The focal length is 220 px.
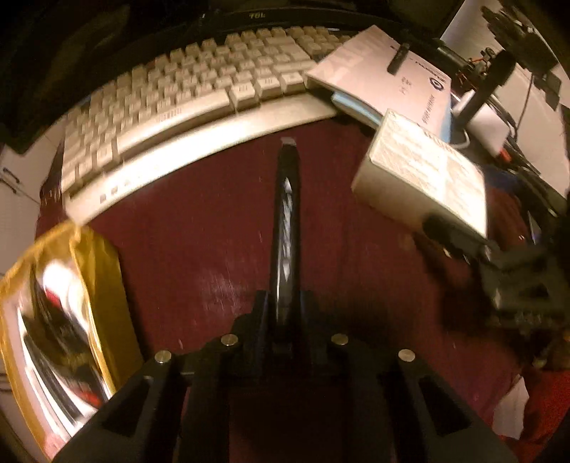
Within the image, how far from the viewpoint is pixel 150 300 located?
0.121 m

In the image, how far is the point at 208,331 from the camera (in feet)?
0.387

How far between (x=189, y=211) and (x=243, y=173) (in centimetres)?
4.7

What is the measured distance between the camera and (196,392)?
49 mm

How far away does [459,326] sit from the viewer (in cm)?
12.2

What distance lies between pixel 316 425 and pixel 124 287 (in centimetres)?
15.8

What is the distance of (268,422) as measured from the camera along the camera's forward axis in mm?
101

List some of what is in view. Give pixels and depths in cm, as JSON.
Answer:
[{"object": "maroon tabletop", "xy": [200, 228], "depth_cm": 13.8}, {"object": "keyboard", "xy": [185, 93], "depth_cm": 14.6}, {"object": "black marker pen", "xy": [285, 214], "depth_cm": 11.3}]

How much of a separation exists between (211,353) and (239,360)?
0.010 metres

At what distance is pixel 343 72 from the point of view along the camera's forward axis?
0.154m

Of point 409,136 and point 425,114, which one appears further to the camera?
point 425,114

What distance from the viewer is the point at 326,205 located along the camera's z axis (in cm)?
14.7

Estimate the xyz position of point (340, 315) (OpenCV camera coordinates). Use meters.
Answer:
(0.034, 0.046, 0.125)

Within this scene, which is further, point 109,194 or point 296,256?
point 109,194

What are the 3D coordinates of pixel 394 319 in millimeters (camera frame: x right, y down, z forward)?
(72, 52, 124)

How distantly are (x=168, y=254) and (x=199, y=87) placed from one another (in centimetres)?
14.6

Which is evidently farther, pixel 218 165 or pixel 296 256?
pixel 218 165

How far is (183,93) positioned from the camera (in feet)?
0.477
